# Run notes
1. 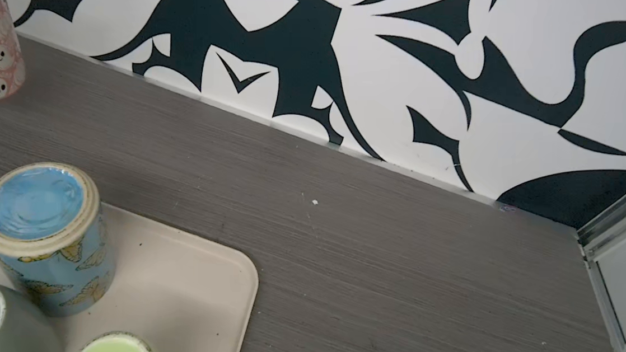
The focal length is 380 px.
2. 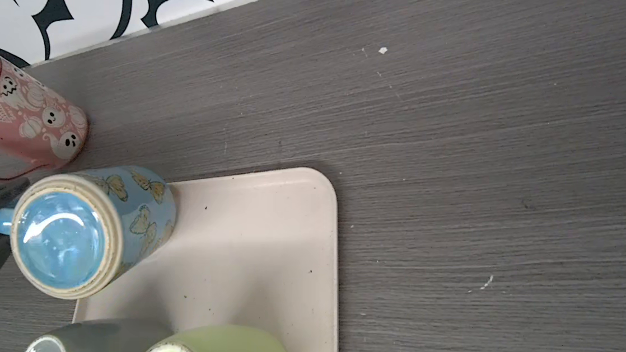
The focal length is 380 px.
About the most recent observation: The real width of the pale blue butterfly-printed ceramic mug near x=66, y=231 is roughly 8.2cm.
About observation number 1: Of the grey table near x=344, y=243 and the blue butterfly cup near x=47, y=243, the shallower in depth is the blue butterfly cup.
